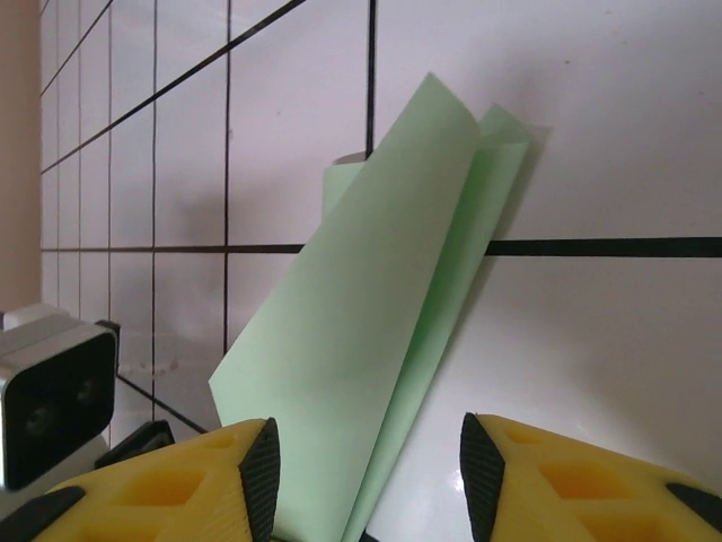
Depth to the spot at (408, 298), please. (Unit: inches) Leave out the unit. 4.9
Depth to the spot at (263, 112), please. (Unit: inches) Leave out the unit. 7.7
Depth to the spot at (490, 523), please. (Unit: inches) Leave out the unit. 3.0
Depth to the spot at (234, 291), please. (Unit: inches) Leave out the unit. 8.6
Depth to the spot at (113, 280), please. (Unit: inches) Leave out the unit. 14.1
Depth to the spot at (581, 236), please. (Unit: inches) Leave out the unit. 4.0
